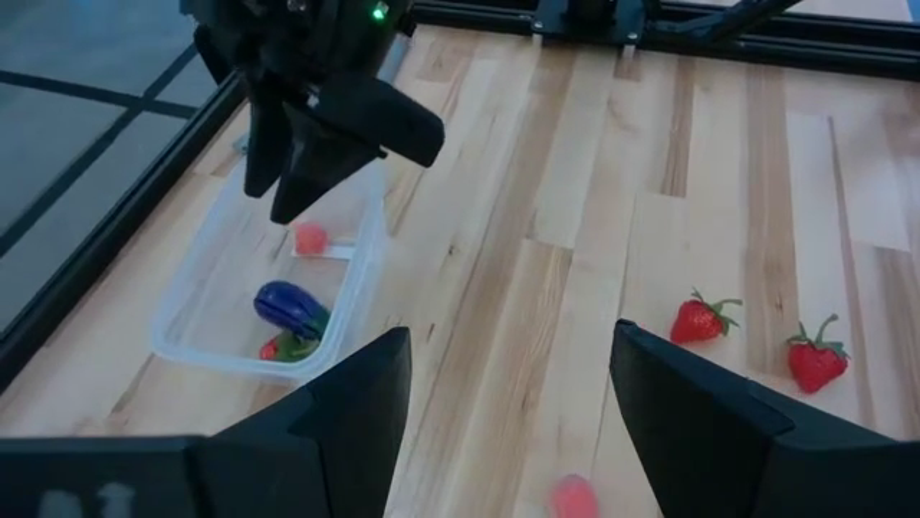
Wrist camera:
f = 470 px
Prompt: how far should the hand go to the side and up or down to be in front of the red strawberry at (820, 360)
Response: Right by 0.229 m, then down by 0.112 m.

